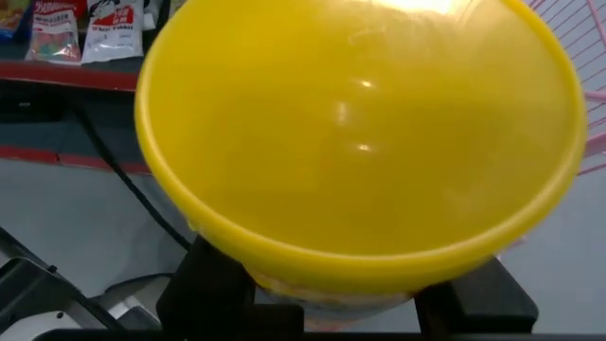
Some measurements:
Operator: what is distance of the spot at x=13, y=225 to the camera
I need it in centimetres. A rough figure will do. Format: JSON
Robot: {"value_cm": 107}
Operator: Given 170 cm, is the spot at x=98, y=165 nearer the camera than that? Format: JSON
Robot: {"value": true}
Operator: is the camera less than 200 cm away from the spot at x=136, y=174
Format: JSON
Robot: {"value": true}
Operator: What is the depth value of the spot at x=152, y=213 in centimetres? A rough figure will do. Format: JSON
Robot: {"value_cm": 105}
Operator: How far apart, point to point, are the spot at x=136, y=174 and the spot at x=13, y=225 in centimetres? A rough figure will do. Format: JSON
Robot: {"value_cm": 45}
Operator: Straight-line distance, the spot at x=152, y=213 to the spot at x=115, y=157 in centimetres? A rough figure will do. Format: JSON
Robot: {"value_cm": 22}
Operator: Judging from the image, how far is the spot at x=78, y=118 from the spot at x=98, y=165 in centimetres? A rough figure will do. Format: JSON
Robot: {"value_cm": 20}
